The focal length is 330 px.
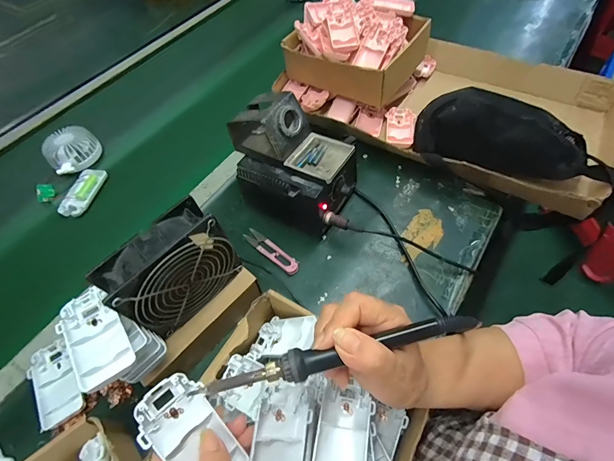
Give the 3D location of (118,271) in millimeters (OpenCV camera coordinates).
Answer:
(-172, 38, 305)

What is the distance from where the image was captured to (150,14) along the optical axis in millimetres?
948

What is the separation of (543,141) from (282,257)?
0.400 meters

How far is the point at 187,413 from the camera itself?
0.261 m

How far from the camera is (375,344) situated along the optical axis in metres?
0.226

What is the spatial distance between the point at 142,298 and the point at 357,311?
0.651ft

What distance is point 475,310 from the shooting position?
1295 mm

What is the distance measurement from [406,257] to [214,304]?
0.867 ft

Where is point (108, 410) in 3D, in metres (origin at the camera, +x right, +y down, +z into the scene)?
(-0.229, 0.208, 0.386)

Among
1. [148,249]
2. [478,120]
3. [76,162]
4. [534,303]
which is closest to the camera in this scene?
[148,249]

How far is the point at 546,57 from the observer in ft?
2.364

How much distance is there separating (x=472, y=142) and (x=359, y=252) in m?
0.227

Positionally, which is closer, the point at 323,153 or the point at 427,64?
the point at 323,153

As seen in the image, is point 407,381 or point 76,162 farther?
point 76,162

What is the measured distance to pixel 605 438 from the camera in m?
0.207

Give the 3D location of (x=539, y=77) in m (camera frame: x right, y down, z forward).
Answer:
(0.425, -0.278, 0.608)

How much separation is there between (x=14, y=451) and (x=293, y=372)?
0.376 metres

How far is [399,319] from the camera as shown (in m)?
0.248

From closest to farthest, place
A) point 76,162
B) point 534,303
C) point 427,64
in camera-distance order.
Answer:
point 76,162 < point 427,64 < point 534,303

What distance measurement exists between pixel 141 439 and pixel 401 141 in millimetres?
536

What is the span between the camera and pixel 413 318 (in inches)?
16.78

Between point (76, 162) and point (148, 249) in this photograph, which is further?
point (76, 162)

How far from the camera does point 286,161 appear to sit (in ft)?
1.459
